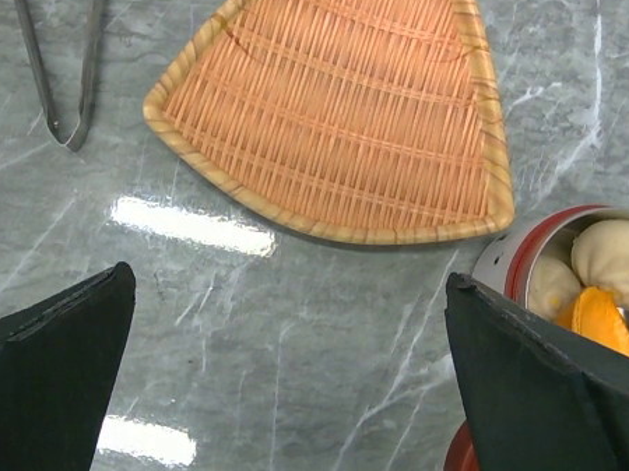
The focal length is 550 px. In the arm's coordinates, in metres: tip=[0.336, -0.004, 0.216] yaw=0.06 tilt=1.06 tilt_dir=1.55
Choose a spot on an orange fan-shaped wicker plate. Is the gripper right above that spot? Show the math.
Orange fan-shaped wicker plate: pixel (347, 88)
Spot straight below the gripper: (257, 300)
Offset right in the image ≈ 0.055 m
Offset up in the image ≈ 0.140 m
Image right, in the arm's axes = (cos(yaw), sin(yaw)) = (cos(0.06), sin(0.06)) = (0.998, 0.060)
Image up, in the arm's axes = (-sin(yaw), cos(yaw)) = (-0.060, 0.998)
Move = offset right × image right + offset up × image up = 0.055 × (0.998, 0.060) + 0.140 × (-0.060, 0.998) = (0.046, 0.143) m
Target = tip + move = (0.336, -0.004) + (0.046, 0.143) = (0.382, 0.139) m
Distance to move = √(0.046² + 0.143²) = 0.150 m
Lined up (within 0.02 m)? 0.150 ≥ 0.02, so no
